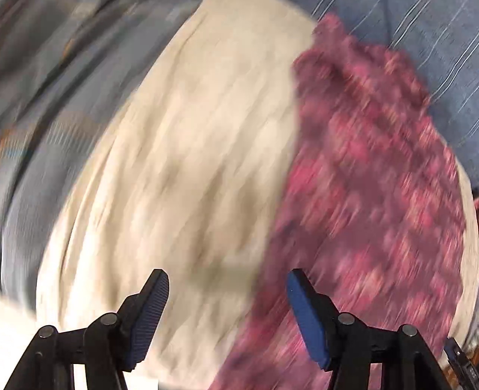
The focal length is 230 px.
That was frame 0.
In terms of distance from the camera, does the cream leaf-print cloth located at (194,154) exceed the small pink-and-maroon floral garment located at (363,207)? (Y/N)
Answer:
N
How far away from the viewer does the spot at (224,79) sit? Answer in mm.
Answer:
About 187 millimeters
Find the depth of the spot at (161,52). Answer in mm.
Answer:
About 178 millimeters
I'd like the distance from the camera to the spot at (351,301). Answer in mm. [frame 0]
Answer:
About 166 millimeters
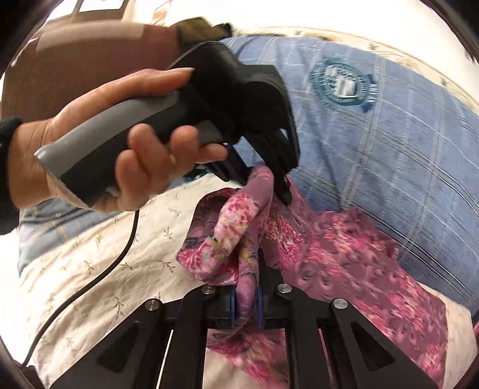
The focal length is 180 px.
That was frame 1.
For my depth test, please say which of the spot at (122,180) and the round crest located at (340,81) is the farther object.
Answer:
The round crest located at (340,81)
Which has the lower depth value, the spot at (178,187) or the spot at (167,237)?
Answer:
The spot at (167,237)
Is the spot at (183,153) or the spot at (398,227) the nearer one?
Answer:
The spot at (183,153)
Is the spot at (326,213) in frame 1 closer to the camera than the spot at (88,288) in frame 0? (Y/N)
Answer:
N
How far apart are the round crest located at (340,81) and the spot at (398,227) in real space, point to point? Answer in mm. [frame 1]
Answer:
About 305 millimeters
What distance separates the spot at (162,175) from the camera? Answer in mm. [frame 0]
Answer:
About 149 millimeters
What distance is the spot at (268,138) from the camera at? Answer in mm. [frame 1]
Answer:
About 148 millimeters
